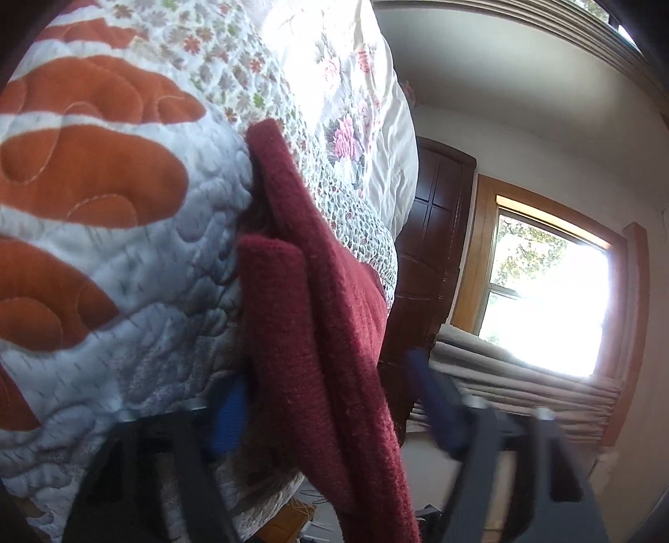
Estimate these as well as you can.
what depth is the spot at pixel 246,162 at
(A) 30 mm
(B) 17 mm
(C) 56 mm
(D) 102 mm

(D)

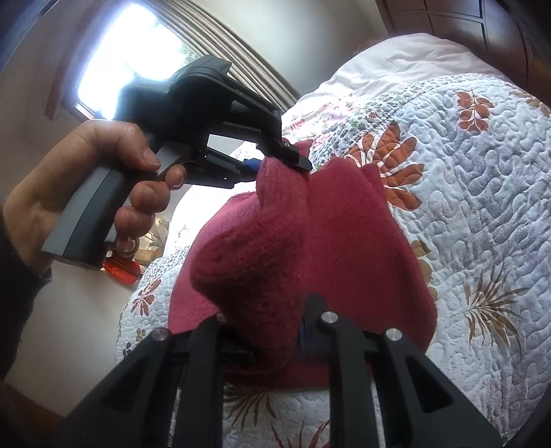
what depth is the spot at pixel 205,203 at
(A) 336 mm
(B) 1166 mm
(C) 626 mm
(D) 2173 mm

(B)

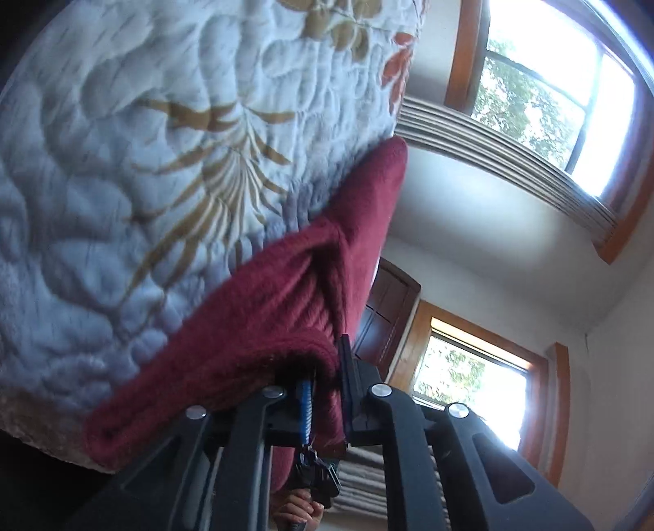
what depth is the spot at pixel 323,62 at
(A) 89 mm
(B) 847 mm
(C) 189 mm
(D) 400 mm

(A)

